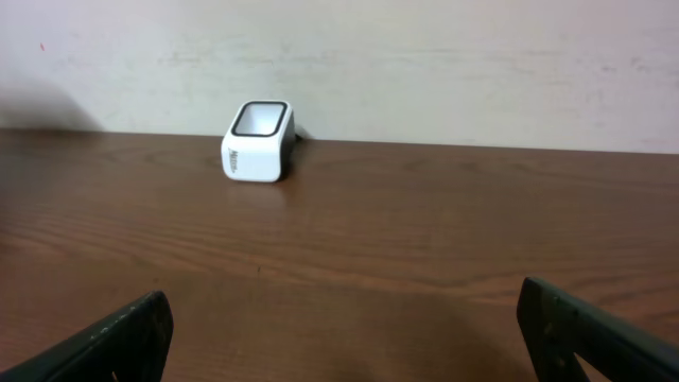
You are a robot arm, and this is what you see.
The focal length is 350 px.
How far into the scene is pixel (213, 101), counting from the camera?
63.2 centimetres

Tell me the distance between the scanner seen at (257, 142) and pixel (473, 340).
35.2 centimetres

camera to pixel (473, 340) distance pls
27.0 centimetres

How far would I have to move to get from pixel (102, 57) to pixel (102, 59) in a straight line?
0.4 centimetres

